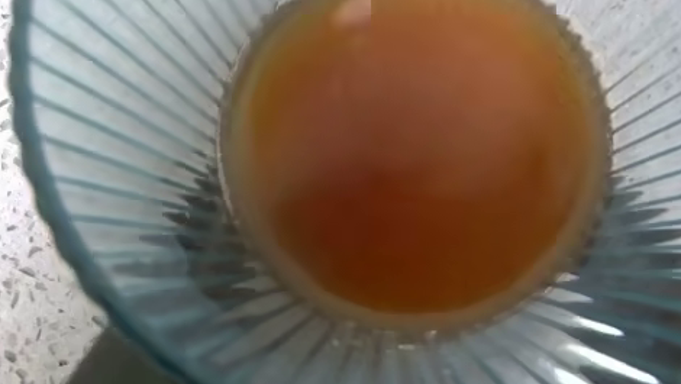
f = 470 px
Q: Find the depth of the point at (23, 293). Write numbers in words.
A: fifteen centimetres
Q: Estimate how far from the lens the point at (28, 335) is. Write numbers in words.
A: fifteen centimetres
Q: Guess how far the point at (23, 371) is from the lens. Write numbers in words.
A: fifteen centimetres
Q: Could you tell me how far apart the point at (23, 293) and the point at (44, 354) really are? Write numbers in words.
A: two centimetres
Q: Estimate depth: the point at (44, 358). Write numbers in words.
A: fifteen centimetres
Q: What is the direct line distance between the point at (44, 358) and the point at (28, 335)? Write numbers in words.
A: one centimetre
